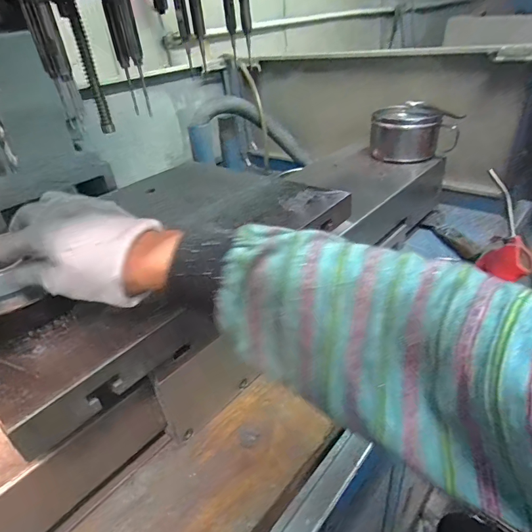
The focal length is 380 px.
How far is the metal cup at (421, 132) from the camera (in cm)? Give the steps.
Edges: (369, 132), (459, 132)
True span ≈ 18.9 cm
Span in the image = 459 - 369 = 90 px
Distance = focal length × true span / span in the image = 380 × 18.9 / 90 = 79.8 cm
